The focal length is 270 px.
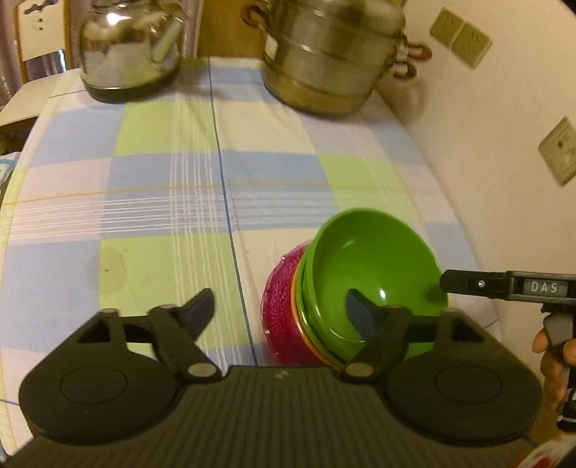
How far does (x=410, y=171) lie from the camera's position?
0.53 m

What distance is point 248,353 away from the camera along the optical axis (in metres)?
0.29

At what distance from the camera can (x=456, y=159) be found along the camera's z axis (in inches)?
19.36

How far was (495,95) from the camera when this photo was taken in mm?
357

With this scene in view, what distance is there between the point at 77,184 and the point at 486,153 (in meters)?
0.74

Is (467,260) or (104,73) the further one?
(467,260)

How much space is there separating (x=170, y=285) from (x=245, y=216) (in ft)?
0.47

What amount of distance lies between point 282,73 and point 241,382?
0.52m

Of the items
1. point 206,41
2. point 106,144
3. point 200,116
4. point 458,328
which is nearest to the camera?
point 458,328

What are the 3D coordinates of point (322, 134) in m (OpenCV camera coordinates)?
(0.080, -0.191, 0.509)

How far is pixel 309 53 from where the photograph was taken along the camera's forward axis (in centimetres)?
39.1

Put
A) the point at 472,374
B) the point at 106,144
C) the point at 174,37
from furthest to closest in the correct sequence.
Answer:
the point at 106,144 > the point at 174,37 > the point at 472,374

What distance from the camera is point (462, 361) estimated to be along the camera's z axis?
0.06 meters

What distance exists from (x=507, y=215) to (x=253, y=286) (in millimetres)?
482

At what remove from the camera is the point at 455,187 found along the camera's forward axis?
50.5 centimetres

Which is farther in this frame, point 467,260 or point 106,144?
point 467,260

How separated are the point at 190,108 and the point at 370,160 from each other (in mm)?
371

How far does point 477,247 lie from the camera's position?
45.8 cm

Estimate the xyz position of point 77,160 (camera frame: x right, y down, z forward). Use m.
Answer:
(-0.342, -0.115, 0.340)

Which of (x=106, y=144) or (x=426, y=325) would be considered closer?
(x=426, y=325)

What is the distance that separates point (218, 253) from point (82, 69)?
0.47 metres

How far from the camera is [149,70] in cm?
39.1

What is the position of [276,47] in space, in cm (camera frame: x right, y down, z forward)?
(-1.2, -34.4, 42.4)
